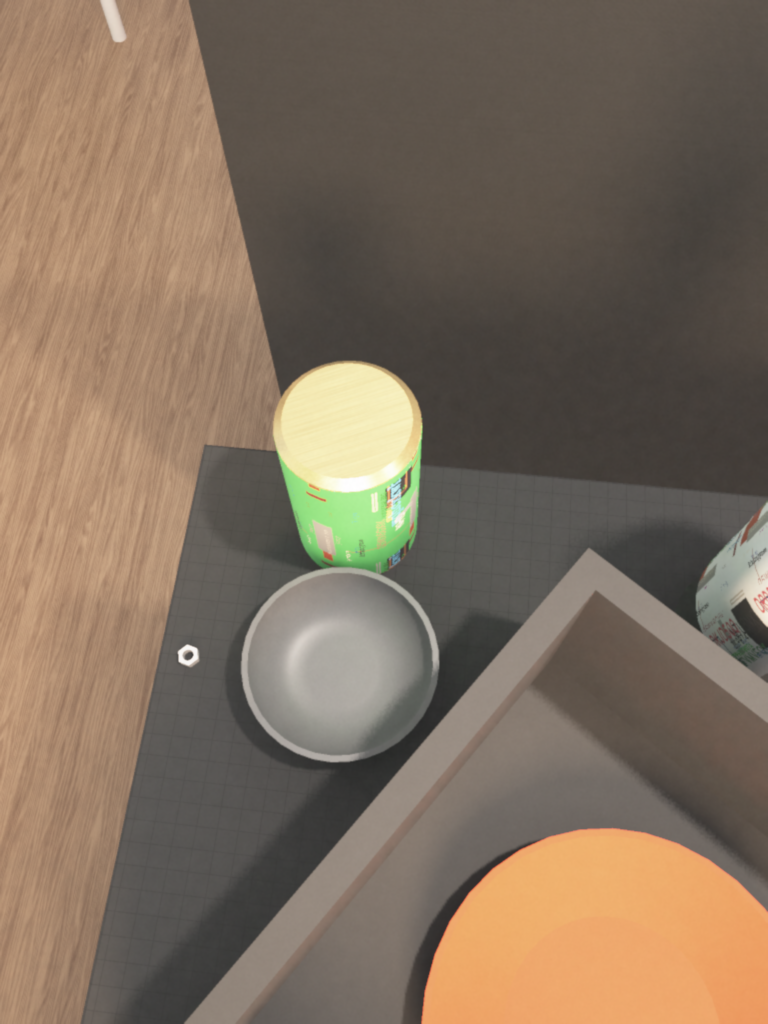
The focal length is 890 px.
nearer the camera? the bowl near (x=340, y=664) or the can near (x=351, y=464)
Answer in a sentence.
Measured from the camera, the closer of the bowl near (x=340, y=664) and the can near (x=351, y=464) is the can.
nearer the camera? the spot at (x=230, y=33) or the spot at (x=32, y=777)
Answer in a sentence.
Measured from the camera, the closer of the spot at (x=230, y=33) and the spot at (x=32, y=777) is the spot at (x=230, y=33).
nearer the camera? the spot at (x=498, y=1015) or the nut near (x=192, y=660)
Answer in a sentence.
Measured from the camera, the closer of the spot at (x=498, y=1015) and the nut near (x=192, y=660) is the spot at (x=498, y=1015).
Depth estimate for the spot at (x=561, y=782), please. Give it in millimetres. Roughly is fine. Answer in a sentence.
The distance from the camera to the spot at (x=561, y=782) comes out to 442 mm.
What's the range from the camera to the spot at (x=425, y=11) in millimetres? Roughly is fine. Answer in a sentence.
The estimated depth of the spot at (x=425, y=11) from the camera is 445 mm.
